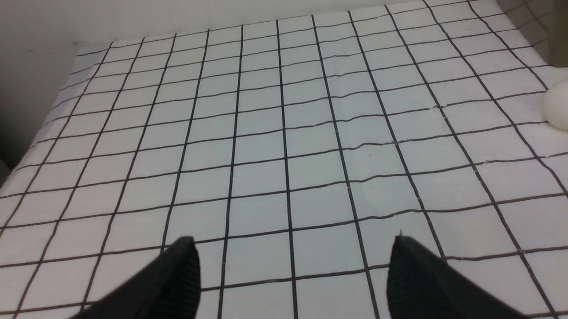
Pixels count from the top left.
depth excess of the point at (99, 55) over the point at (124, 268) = 24.9 cm.
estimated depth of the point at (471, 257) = 25.4 cm.
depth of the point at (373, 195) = 30.2 cm.
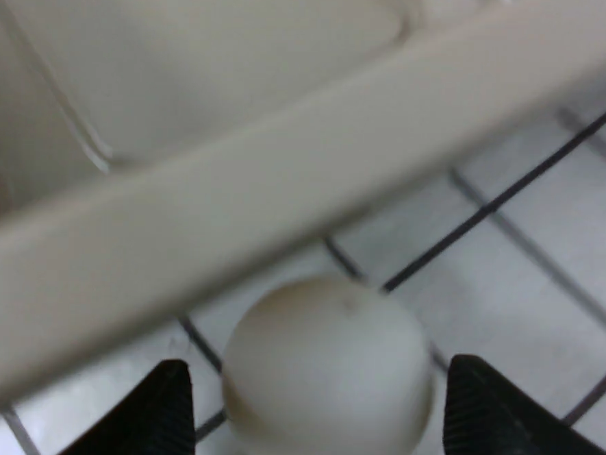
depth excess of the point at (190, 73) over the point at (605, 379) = 2.7 cm.
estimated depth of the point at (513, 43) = 7.4 cm.
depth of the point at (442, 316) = 15.3 cm.
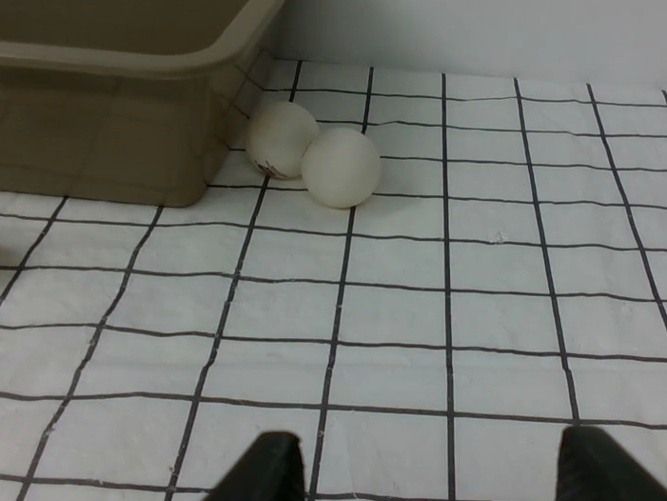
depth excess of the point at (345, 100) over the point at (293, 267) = 14.4 cm.
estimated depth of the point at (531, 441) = 32.1 cm.
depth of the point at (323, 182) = 44.0 cm.
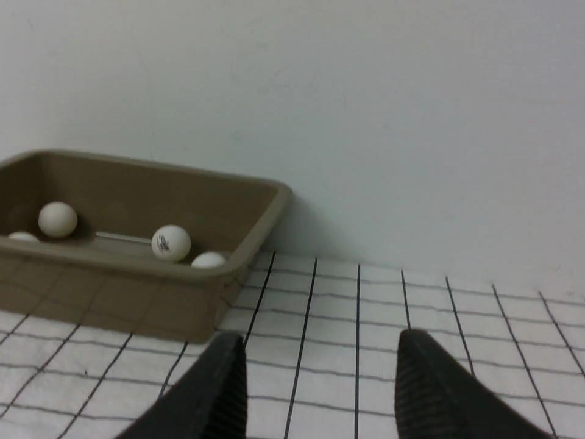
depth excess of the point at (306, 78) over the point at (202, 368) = 46.8 cm.
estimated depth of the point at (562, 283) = 59.5 cm.
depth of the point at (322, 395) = 42.6 cm.
